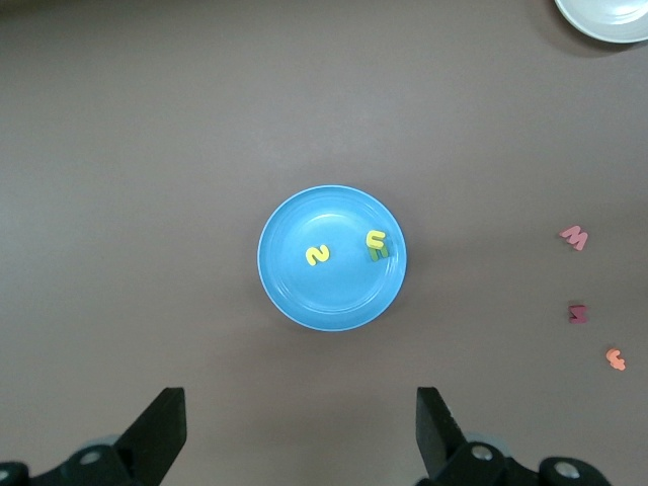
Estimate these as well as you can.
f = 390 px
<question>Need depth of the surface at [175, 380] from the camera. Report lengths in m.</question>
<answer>0.580</answer>
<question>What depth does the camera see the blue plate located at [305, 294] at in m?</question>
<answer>0.546</answer>
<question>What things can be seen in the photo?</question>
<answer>Two plates, small colourful letters, gripper fingers</answer>
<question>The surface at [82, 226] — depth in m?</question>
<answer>0.551</answer>
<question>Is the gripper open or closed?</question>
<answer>The gripper is open.</answer>
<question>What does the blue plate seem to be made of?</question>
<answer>It seems to be made of plastic.</answer>
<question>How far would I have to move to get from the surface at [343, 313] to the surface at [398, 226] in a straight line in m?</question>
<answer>0.142</answer>
